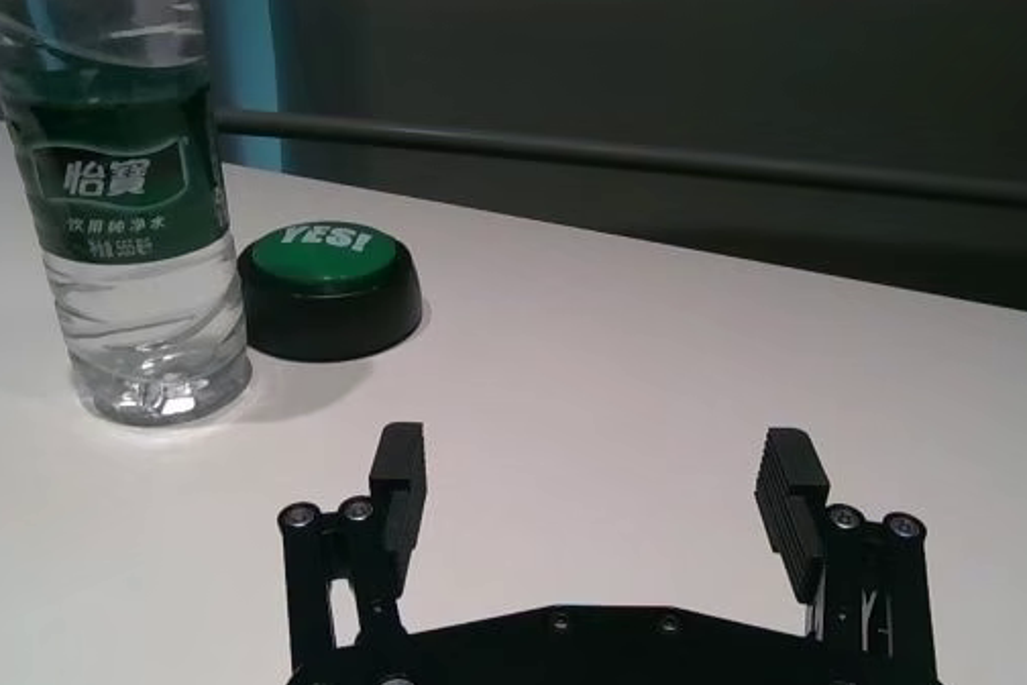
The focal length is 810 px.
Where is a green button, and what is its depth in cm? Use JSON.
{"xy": [325, 257], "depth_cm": 34.5}
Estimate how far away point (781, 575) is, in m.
0.254
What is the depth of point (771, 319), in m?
0.398
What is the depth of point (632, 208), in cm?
84.8
